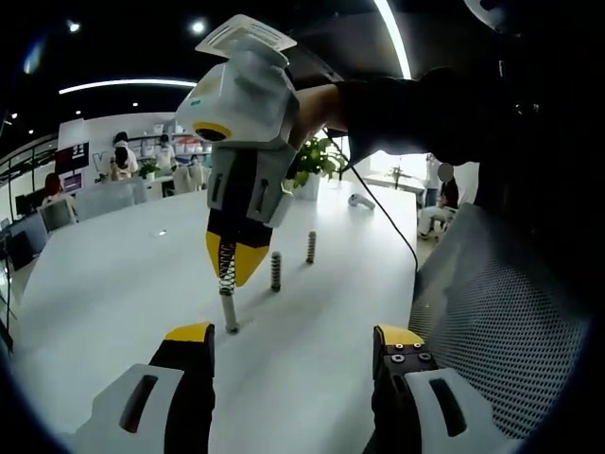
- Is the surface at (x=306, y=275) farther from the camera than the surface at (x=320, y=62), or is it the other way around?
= surface at (x=320, y=62)
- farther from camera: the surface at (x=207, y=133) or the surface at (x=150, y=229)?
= surface at (x=150, y=229)
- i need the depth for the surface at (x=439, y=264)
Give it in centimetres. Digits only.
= 28.0
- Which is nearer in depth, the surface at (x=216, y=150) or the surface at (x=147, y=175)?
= surface at (x=216, y=150)
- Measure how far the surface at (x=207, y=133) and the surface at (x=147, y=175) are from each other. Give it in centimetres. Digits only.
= 365.7
